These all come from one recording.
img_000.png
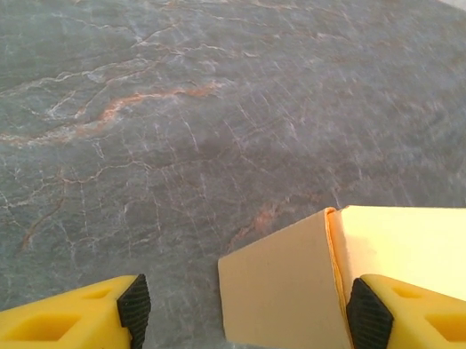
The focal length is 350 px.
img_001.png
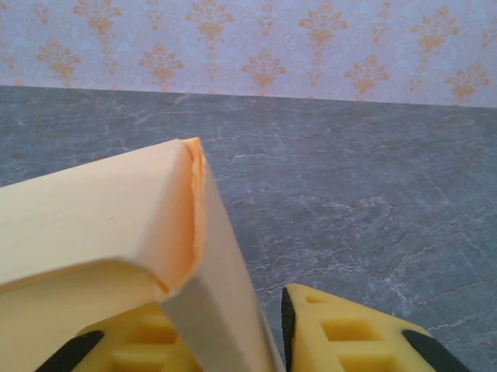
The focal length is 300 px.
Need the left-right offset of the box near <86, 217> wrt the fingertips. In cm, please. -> 3.4 left
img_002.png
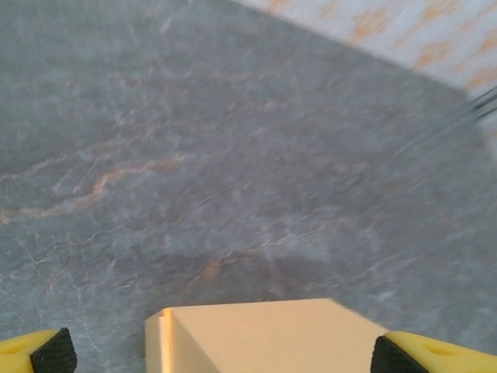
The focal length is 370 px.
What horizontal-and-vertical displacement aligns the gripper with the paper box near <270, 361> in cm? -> 2.5 right; 8.2 down
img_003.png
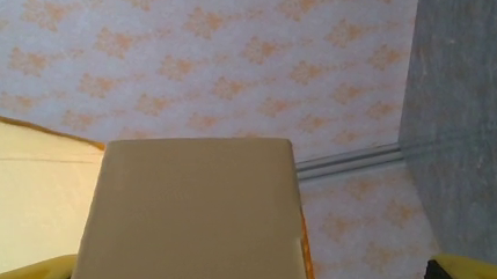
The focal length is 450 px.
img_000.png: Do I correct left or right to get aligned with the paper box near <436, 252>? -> right
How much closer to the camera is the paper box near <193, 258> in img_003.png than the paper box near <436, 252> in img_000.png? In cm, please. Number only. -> 3.0
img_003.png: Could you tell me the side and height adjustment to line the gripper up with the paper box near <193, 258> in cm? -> 1.2 left; 1.3 up
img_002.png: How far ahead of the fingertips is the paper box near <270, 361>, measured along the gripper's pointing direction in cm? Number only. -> 7.0
